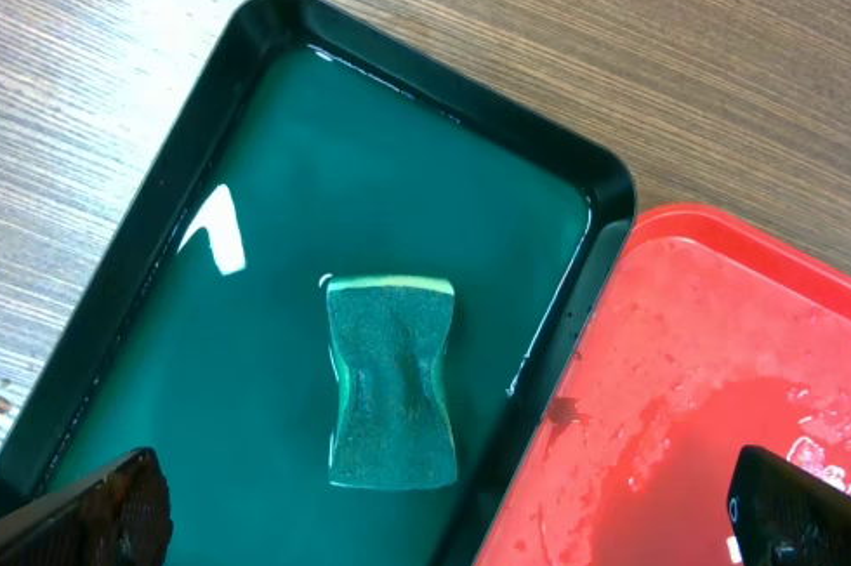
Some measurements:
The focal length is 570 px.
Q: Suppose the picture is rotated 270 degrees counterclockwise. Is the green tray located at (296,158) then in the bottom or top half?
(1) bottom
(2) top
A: (2)
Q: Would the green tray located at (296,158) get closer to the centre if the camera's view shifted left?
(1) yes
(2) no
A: (1)
